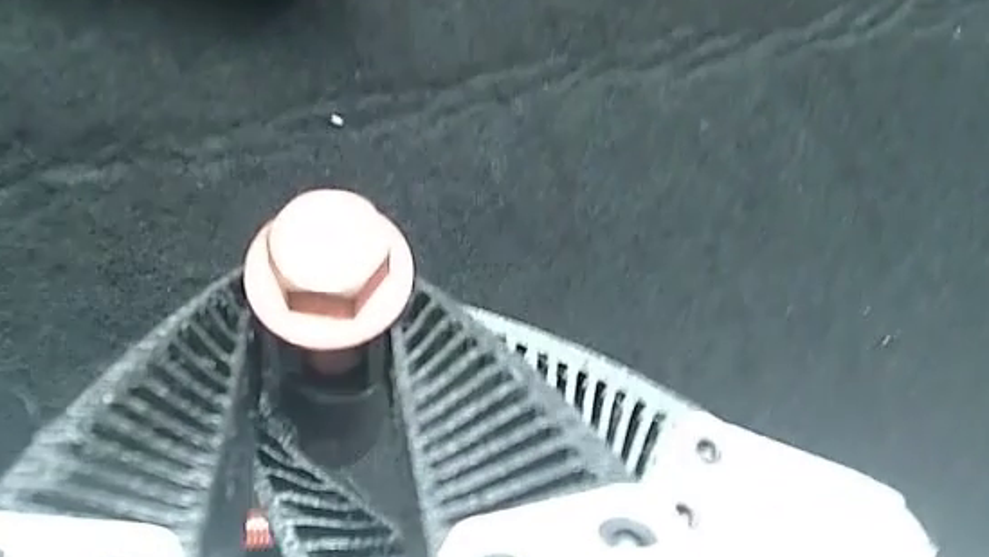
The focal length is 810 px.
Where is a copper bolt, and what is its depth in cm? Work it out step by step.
Pixel: (330, 262)
Endpoints: (272, 331), (384, 219)
Size in the image = √((384 − 272)² + (331 − 219)²) = 158 px
Actual size ≈ 2.2 cm
Depth = focal length × actual size / size in the image = 810 × 2.2 / 158 = 11.3 cm
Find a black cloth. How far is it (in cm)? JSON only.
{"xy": [642, 24], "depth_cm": 27.6}
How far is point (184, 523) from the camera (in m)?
0.083
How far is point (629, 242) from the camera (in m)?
0.250
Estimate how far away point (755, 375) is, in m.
0.247
